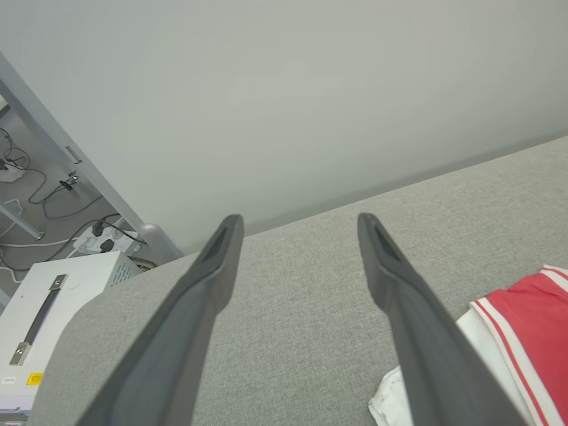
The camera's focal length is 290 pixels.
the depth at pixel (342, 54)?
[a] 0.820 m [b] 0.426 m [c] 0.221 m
b
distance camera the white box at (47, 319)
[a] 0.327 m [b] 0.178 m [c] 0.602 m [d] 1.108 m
c
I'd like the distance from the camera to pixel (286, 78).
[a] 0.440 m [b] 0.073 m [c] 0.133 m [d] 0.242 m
a
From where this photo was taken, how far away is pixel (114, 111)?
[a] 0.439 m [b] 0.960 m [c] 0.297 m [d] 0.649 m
a
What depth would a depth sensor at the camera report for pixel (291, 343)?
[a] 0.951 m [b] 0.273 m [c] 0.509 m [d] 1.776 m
b
